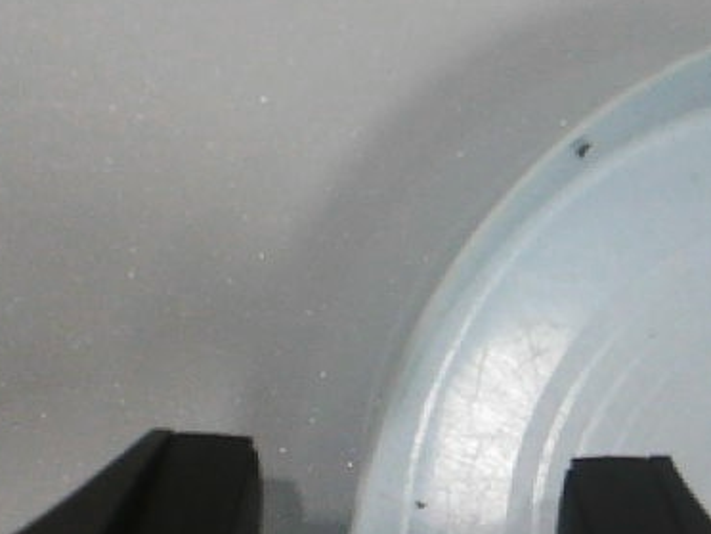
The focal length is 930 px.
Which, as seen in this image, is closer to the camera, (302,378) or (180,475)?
(180,475)

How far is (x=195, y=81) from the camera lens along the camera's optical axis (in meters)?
0.152

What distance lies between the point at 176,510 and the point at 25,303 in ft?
0.199

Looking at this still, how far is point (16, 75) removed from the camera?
14.5 centimetres

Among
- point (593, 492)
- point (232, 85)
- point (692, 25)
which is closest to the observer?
point (593, 492)

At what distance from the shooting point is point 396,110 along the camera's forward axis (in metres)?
0.161

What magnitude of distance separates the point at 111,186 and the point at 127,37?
23 millimetres

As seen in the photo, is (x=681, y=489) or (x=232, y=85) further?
(x=232, y=85)

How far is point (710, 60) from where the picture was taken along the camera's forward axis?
166 mm

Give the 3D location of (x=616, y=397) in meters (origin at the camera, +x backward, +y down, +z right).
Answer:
(-0.178, 0.025, 0.051)

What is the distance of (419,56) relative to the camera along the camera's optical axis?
0.529ft

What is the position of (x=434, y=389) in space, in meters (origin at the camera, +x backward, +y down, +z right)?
(-0.167, 0.022, 0.014)

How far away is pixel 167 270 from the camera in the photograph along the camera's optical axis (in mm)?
154

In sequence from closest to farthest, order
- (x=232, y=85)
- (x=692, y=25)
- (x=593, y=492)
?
(x=593, y=492) → (x=232, y=85) → (x=692, y=25)

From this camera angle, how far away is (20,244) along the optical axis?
148mm

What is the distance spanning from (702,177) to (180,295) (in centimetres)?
10.1

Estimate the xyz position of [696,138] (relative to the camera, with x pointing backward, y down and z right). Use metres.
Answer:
(-0.177, -0.025, 0.066)

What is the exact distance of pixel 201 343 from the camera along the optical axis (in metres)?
0.157

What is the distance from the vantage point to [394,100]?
0.161 m

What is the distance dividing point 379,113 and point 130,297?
0.167ft

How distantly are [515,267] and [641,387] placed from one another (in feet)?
0.121

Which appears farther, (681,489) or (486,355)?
(486,355)
